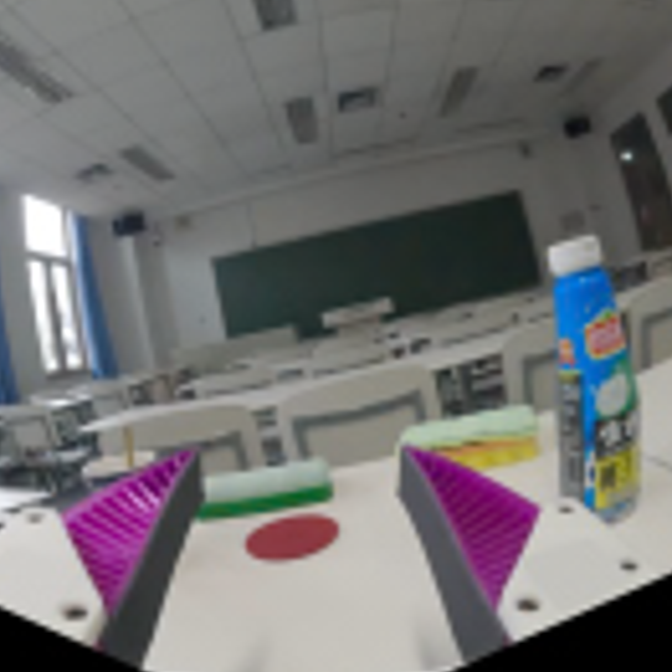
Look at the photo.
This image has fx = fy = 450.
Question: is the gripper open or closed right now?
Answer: the gripper is open, with a wide gap between its two fingers.

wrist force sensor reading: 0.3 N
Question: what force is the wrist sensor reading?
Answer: 0.3 N

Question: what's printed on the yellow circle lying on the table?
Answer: the circle on the table is actually red, and it looks plain with nothing printed on it.

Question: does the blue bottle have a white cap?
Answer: yes, it does

Question: What's the z-distance of point column 279, row 238 from the camera?
Answer: 20.0 feet.

